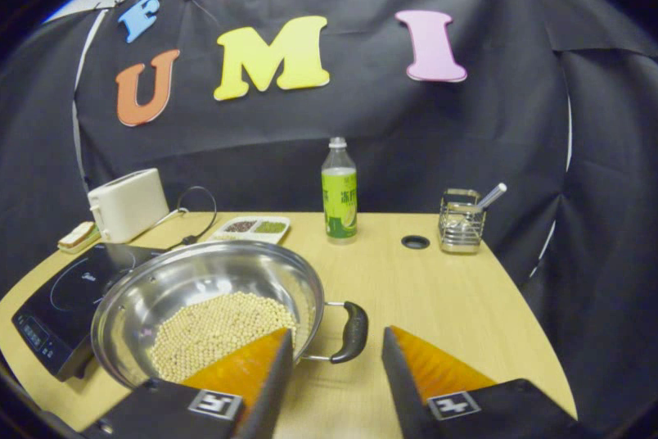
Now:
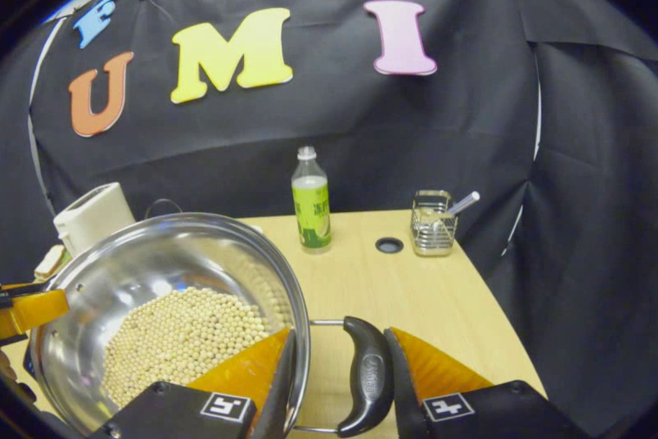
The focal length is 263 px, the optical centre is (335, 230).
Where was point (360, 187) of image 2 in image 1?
[393, 190]
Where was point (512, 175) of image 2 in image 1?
[545, 187]
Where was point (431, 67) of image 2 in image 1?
[461, 74]
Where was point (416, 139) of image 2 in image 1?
[449, 145]
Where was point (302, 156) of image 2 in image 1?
[333, 144]
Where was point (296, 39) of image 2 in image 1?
[333, 46]
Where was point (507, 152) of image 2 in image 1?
[538, 162]
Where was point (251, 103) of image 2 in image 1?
[290, 104]
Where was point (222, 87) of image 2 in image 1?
[262, 87]
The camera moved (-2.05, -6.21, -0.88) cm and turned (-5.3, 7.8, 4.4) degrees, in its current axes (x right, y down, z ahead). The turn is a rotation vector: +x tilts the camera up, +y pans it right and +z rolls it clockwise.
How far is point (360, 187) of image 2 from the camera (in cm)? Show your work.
Match in image 1: (393, 190)
Lens distortion: too large to triangulate
Estimated depth ≈ 74.2 cm
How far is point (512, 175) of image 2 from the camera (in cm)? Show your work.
Match in image 1: (545, 187)
Lens distortion: too large to triangulate
Estimated depth ≈ 69.6 cm
